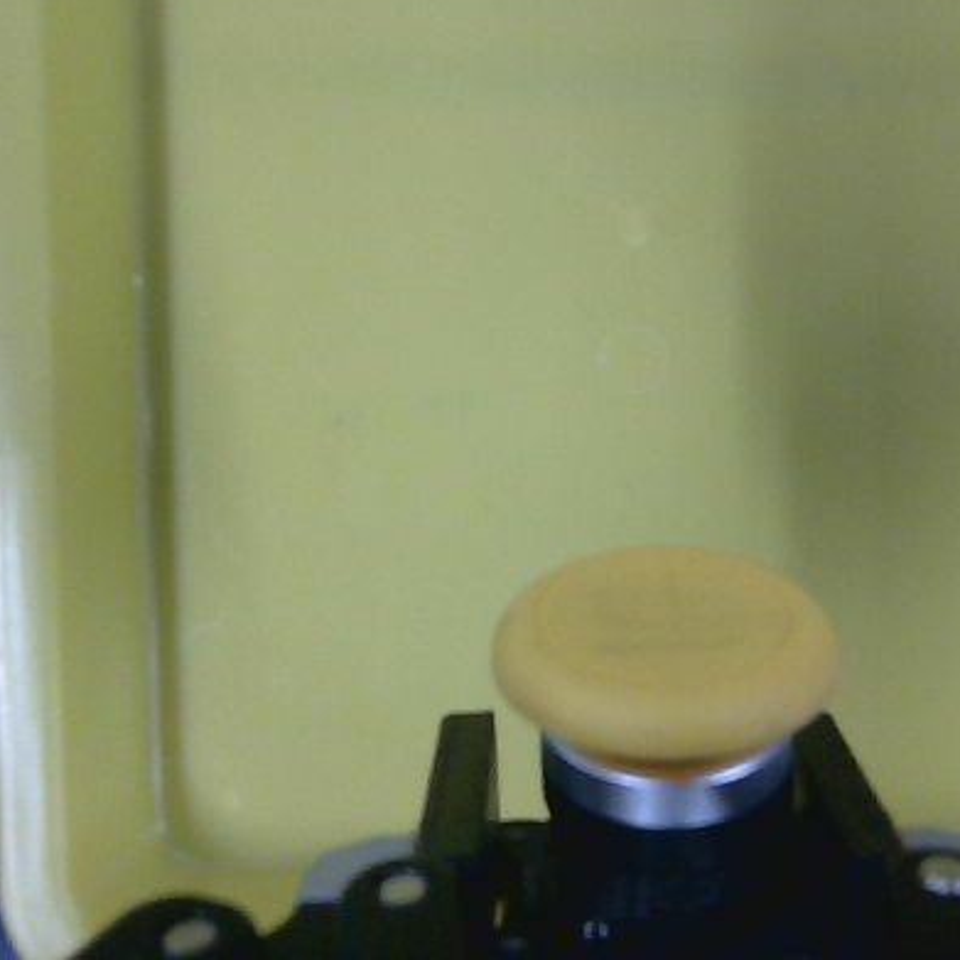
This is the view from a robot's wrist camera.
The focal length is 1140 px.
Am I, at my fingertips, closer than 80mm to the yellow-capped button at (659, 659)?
Yes
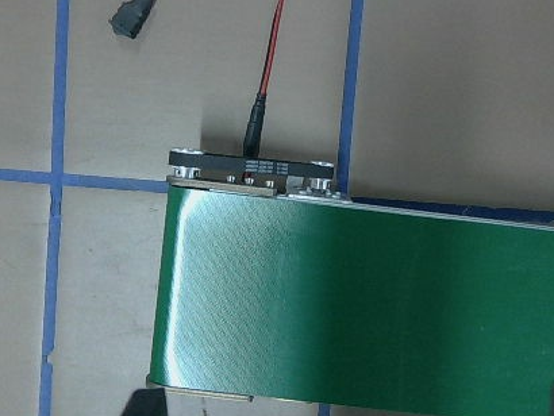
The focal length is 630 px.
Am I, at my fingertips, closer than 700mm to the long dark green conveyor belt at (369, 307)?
Yes
